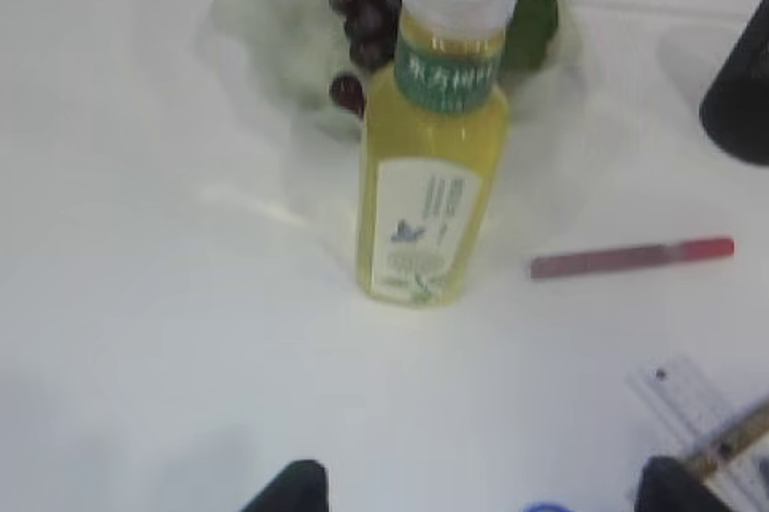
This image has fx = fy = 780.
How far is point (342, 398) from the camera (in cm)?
39.8
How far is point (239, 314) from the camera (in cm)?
41.2
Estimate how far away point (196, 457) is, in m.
0.37
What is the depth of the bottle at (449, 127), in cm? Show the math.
Physical span ≈ 5.9 cm
Edges: (365, 121), (505, 131)
Span in the image = √((505 − 365)² + (131 − 121)²) = 140 px
Distance = focal length × physical span ÷ span in the image = 780 × 5.9 ÷ 140 = 32.9 cm
